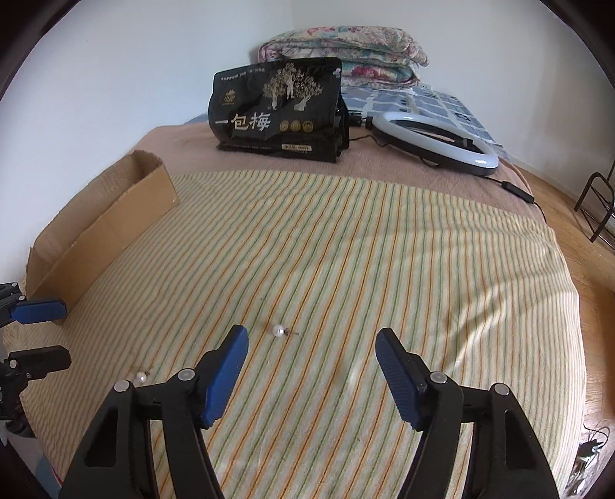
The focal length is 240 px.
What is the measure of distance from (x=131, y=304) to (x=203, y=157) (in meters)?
0.29

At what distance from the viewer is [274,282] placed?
18.7cm

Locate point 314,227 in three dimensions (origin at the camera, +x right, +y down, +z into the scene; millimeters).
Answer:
(5, -37, 221)

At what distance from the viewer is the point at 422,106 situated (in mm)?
606

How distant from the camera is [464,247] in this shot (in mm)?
194

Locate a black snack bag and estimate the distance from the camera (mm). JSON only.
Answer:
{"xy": [278, 111], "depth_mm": 289}

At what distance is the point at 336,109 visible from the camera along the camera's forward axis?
0.833 feet

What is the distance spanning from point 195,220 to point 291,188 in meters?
0.12

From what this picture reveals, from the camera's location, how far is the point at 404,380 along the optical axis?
73 mm

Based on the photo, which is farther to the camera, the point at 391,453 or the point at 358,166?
the point at 358,166

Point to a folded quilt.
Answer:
(342, 53)

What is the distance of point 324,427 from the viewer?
0.12 meters

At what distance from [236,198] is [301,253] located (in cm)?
12.2

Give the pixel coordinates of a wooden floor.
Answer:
(577, 222)

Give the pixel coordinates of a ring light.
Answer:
(434, 138)

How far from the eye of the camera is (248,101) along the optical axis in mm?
296

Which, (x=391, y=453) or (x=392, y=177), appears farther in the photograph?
(x=392, y=177)

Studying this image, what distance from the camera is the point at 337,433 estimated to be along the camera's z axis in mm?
118

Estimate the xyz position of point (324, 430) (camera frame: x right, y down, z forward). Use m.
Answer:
(0.009, 0.100, 0.120)

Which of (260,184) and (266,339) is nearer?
(266,339)

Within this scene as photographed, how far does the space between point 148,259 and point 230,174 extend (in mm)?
160
